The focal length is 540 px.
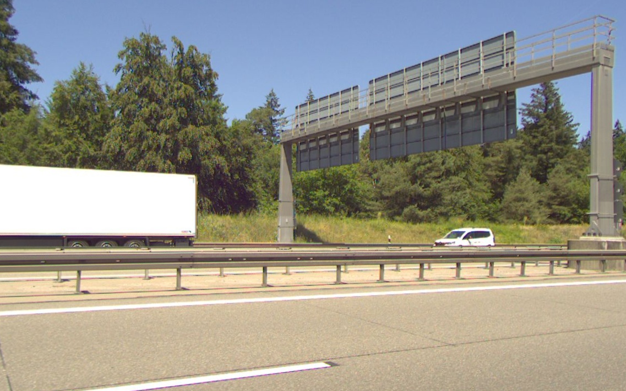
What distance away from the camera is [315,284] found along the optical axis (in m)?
11.8

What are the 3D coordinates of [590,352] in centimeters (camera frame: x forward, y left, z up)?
(680, -319, -177)

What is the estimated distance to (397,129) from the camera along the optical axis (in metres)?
30.6

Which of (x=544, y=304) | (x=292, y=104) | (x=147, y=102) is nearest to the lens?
(x=544, y=304)

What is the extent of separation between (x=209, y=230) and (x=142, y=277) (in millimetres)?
14728

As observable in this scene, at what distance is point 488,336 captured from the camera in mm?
7298

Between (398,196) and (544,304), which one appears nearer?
(544,304)

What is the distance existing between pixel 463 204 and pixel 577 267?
1880 inches

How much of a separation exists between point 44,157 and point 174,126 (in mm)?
12631

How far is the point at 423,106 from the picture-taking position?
95.4ft

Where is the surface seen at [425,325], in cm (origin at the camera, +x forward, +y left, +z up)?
(785, -155, -175)

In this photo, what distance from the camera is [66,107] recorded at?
5093 cm

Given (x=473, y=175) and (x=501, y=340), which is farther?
(x=473, y=175)

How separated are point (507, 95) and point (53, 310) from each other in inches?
881

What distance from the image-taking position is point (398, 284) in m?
12.4

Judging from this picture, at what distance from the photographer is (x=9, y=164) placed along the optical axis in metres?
43.5

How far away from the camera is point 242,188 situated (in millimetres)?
53910

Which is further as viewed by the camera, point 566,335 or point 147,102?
point 147,102

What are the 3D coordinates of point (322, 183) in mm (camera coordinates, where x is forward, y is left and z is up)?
(58979, -879, 1212)

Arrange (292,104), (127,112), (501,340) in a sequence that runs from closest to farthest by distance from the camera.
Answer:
(501,340), (292,104), (127,112)

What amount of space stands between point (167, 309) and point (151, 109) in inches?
1684

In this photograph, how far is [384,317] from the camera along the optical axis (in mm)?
8179

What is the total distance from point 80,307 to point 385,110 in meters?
23.9
